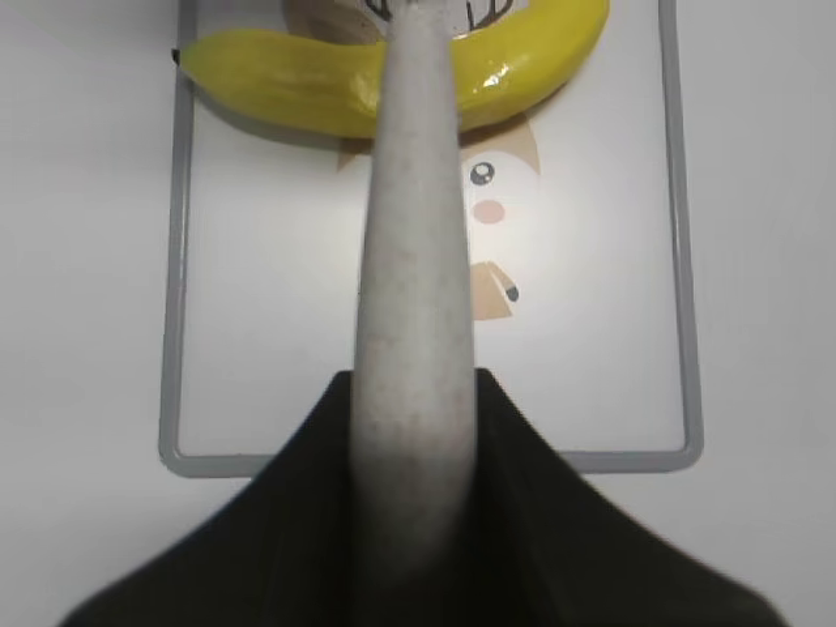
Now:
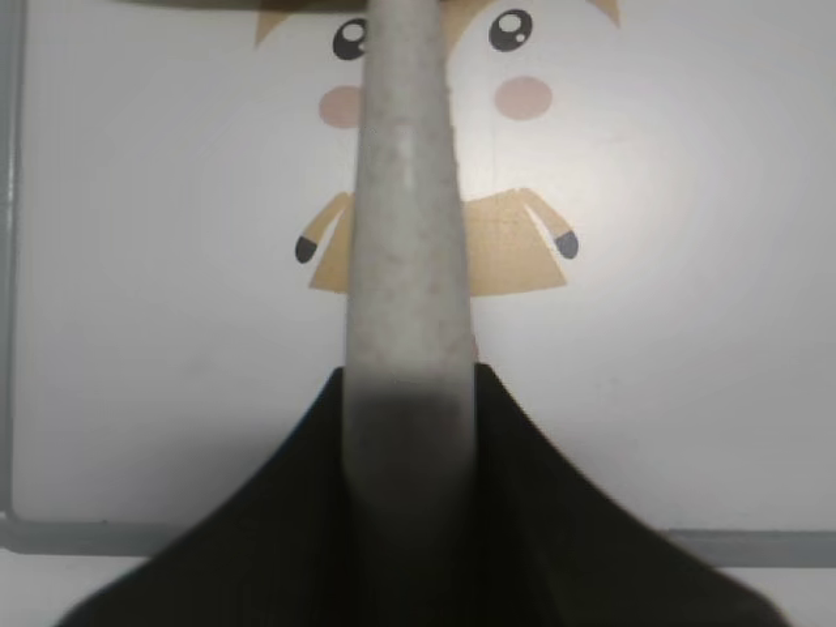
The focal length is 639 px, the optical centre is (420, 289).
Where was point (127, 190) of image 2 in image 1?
[256, 254]
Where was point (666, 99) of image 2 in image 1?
[565, 217]
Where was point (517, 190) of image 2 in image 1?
[486, 262]
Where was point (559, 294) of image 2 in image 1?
[508, 321]
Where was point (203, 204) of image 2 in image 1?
[303, 264]
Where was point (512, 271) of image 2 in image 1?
[483, 307]
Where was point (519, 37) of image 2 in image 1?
[487, 178]
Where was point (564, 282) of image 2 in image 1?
[511, 315]
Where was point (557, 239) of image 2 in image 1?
[507, 291]
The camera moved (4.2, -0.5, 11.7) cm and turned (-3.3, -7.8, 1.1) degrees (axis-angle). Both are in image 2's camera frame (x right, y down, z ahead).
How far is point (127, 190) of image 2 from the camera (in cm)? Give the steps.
Match in image 1: (256, 254)
Lens distortion: small
With the camera's turn undone = (256, 254) rotated by (3.3, 7.8, -1.1) degrees = (345, 220)
Shift in x = 345 - 127 = 218 px
Pixels from centre = 345 - 420 = -75 px
Depth = (focal length * move right - pixels from centre * move ahead) / shift = (639 * 4.2 - (-75) * 11.7) / 218 = (2683.8 - (-877.5)) / 218 = 3561.3 / 218 = 16.3 cm
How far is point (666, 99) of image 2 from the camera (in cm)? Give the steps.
Match in image 1: (565, 217)
Lens distortion: small
With the camera's turn undone = (565, 217) rotated by (3.3, 7.8, -1.1) degrees = (660, 172)
Shift in y = 172 - 99 = 73 px
Pixels from centre = 172 - 289 = -117 px
Depth = (focal length * move down - pixels from centre * move ahead) / shift = (639 * (-0.5) - (-117) * 11.7) / 73 = (-319.5 - (-1368.9)) / 73 = 1049.4 / 73 = 14.4 cm
